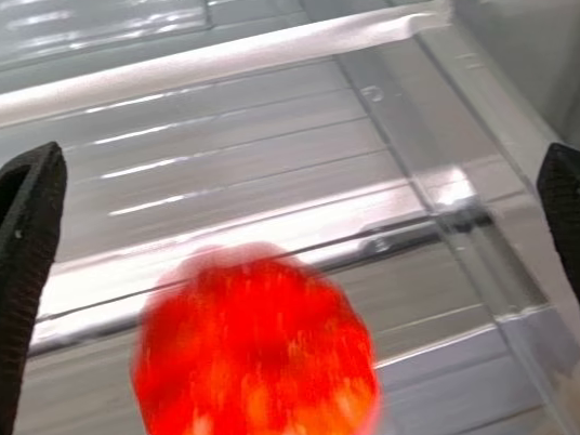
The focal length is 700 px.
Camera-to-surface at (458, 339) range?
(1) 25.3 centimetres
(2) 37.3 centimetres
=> (2) 37.3 centimetres
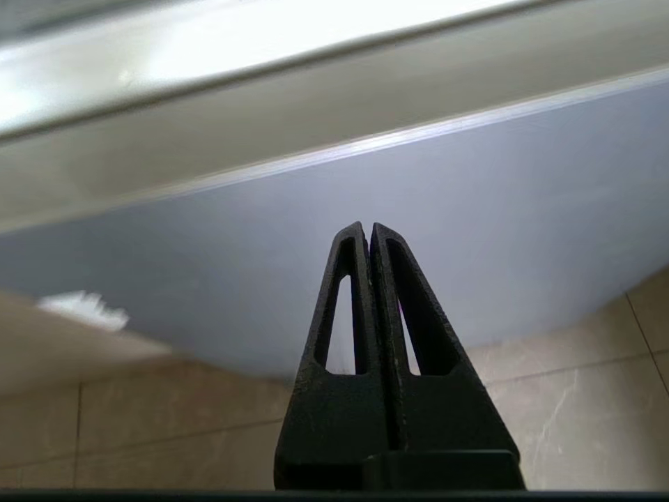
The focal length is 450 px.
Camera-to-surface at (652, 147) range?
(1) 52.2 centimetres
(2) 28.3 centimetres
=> (2) 28.3 centimetres
